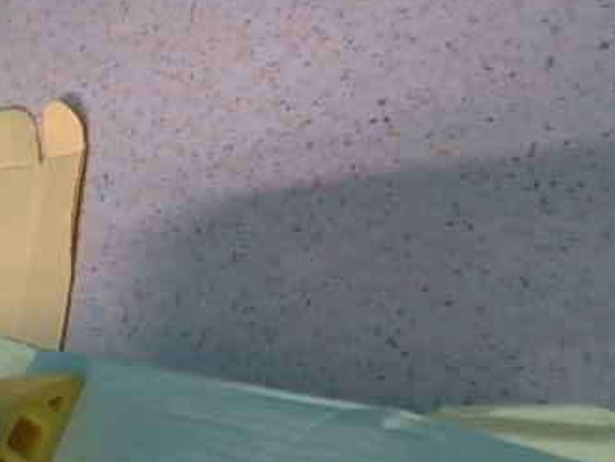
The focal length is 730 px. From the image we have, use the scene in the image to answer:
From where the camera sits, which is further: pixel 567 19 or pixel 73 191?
pixel 73 191

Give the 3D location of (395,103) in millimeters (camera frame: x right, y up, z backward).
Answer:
(38, 54, -324)

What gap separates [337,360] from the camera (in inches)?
12.07

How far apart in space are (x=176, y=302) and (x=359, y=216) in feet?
0.349

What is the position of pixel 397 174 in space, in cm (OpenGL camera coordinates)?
(3.8, 2.3, -31.4)

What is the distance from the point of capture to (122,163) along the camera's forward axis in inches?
16.12

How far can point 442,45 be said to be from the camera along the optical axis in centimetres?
31.9

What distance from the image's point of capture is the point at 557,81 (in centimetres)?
28.7

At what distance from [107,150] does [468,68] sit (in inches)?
8.26

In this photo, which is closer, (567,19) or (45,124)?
(567,19)

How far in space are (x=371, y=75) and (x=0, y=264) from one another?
0.256m

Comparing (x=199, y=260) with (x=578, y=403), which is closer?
(x=578, y=403)

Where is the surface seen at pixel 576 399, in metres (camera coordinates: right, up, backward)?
(0.095, -0.059, -0.252)

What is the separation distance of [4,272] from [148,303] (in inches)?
4.78

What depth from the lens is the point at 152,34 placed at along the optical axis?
1.382 ft

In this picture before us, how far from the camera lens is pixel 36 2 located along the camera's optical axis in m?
0.490

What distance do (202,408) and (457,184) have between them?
6.28 inches

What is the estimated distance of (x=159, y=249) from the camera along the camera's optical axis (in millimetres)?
378

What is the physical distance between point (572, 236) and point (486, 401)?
0.068 m

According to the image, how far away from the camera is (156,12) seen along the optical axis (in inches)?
16.67

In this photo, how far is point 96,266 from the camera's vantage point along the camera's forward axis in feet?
1.317

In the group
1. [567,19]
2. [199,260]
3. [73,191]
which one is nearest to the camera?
[567,19]

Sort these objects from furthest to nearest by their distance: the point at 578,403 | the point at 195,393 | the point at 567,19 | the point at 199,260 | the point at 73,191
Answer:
the point at 73,191, the point at 199,260, the point at 567,19, the point at 578,403, the point at 195,393
